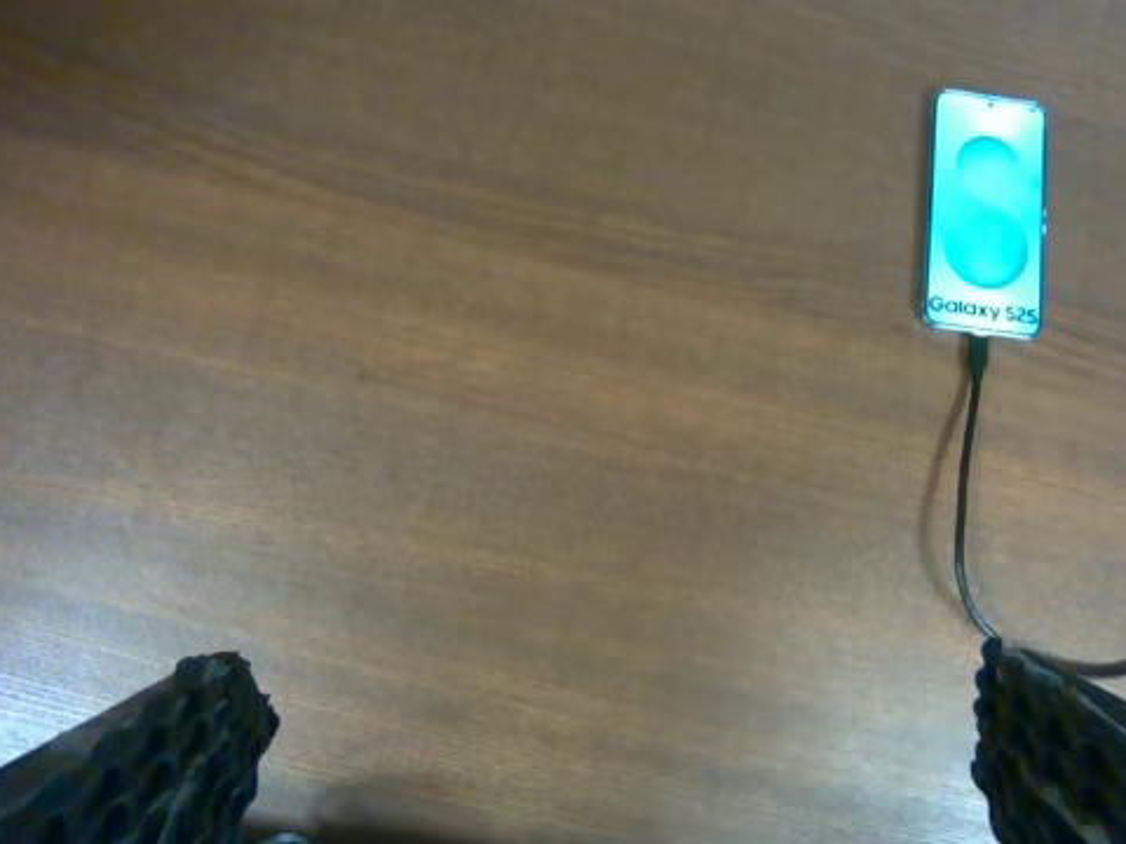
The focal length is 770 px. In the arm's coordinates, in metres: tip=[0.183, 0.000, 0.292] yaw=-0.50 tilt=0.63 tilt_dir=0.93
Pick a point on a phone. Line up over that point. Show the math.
Phone: at (988, 202)
Where the gripper would land: (564, 583)
Offset right in the picture ~ 0.241 m
Offset up in the picture ~ 0.220 m
Picture right, in the arm's axes = (cos(yaw), sin(yaw)) = (cos(-0.50), sin(-0.50)) = (0.878, -0.479)
Picture up, in the arm's axes = (-sin(yaw), cos(yaw)) = (0.479, 0.878)
Move = offset right * picture right + offset up * picture up = 0.241 * (0.878, -0.479) + 0.220 * (0.479, 0.878) = (0.317, 0.078) m
Goal = tip + move = (0.183, 0.000) + (0.317, 0.078) = (0.500, 0.078) m
Distance to move = sqrt(0.317**2 + 0.078**2) = 0.326 m
Already lined up (within 0.02 m)? 0.326 >= 0.02, so no
